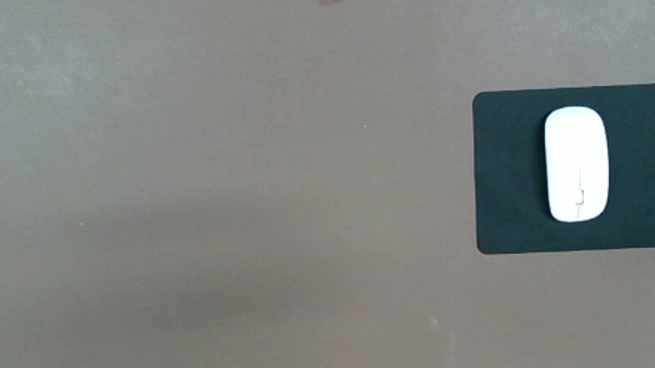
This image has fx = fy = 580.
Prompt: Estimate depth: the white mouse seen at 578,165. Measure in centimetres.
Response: 54.8 centimetres.

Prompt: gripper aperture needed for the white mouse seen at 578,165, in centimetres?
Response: 5.9 centimetres.

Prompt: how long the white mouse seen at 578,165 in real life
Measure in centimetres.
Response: 11.0 centimetres.

